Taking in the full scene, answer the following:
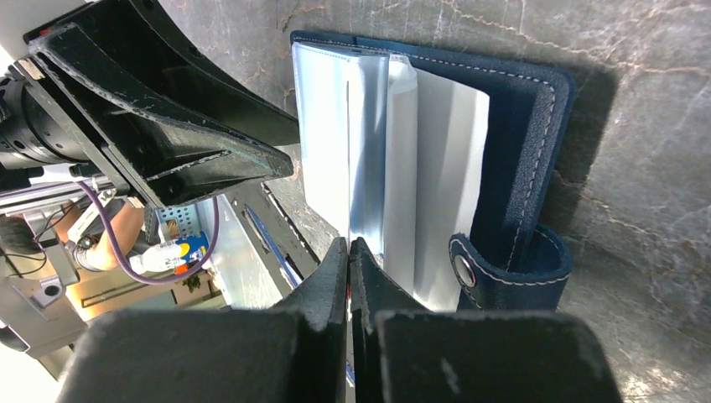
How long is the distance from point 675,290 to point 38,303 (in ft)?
3.330

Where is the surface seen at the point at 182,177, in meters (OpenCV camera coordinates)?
(-0.103, -0.015, 0.216)

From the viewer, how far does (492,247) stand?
0.121m

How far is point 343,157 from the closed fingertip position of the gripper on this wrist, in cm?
4.6

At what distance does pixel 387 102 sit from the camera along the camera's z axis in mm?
136

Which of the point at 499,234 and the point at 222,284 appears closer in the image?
the point at 499,234

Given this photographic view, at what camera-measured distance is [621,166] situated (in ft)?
0.290

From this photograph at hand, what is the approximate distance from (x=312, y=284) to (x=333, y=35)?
5.18 inches

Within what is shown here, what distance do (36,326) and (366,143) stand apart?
869 millimetres

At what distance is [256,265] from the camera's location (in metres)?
0.461

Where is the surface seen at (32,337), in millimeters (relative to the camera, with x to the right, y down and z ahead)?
(-588, 246, 659)

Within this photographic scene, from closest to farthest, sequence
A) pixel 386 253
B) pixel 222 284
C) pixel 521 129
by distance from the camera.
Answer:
pixel 521 129 < pixel 386 253 < pixel 222 284

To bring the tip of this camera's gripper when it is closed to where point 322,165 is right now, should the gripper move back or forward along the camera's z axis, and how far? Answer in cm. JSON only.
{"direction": "forward", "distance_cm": 4.4}

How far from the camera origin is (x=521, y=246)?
0.109m

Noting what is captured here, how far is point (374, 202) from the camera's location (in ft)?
0.505

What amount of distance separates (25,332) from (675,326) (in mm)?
897

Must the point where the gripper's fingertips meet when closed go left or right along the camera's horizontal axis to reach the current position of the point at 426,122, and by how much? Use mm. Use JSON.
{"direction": "right", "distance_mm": 29}

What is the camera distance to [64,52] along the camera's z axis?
156 millimetres

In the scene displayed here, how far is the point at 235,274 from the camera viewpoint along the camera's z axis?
635 mm

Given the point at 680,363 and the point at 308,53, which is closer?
the point at 680,363

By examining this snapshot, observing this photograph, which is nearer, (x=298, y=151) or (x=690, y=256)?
(x=690, y=256)

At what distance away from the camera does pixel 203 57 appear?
217mm

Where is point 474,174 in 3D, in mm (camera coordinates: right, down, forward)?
(40, -9, 119)

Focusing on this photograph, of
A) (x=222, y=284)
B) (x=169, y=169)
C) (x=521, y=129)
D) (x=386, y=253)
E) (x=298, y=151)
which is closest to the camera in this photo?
(x=521, y=129)

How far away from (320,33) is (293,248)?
0.641 feet

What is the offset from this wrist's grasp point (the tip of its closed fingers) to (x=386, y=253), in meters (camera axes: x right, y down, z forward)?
(0.016, 0.006, 0.009)
